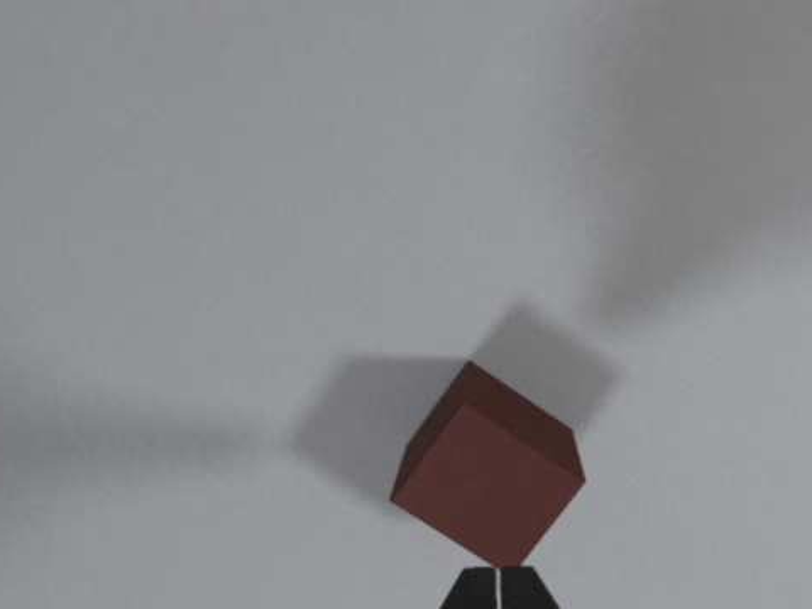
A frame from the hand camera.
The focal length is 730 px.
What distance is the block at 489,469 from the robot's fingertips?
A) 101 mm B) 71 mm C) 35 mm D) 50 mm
C
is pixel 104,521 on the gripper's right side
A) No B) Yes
A
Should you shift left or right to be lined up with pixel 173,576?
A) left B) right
A
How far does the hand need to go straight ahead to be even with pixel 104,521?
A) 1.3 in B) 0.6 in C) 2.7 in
C
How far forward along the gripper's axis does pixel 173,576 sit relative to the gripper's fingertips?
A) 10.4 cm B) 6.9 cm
B
